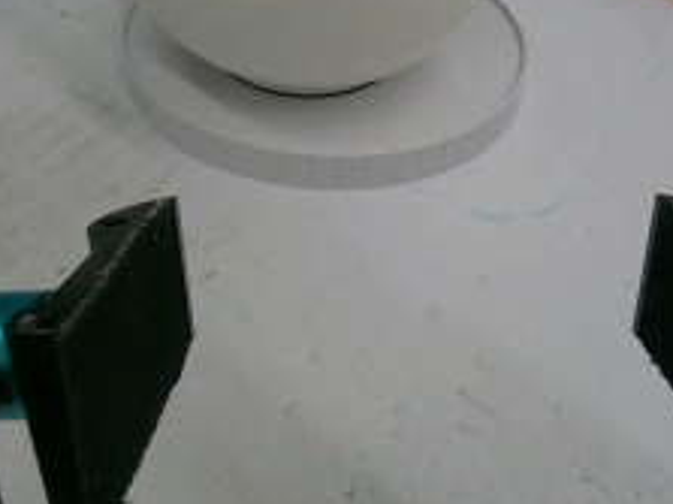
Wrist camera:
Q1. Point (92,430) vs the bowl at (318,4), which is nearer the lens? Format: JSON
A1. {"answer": "point (92,430)"}

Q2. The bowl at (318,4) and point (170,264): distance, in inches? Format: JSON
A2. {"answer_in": 4.3}

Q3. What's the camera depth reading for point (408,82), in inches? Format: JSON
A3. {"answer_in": 10.0}

